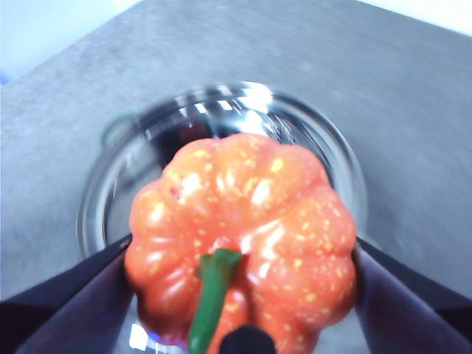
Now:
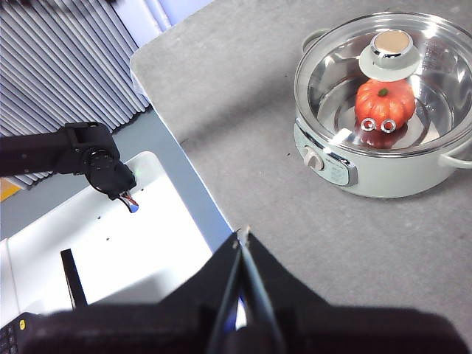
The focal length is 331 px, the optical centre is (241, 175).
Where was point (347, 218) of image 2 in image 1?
out of view
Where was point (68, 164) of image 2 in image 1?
out of view
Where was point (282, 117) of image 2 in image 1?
hidden
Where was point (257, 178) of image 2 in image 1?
hidden
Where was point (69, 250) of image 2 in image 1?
out of view
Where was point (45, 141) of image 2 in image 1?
out of view
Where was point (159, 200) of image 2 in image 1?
out of view
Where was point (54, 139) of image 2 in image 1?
out of view
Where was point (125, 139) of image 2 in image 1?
out of view
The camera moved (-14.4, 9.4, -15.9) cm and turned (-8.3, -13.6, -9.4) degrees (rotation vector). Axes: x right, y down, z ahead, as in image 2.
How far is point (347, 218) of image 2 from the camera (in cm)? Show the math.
Match in image 1: out of view, so can't triangulate
Estimated depth ~ 50.0 cm
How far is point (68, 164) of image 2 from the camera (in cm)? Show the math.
Match in image 1: out of view, so can't triangulate
Estimated depth ~ 49.0 cm
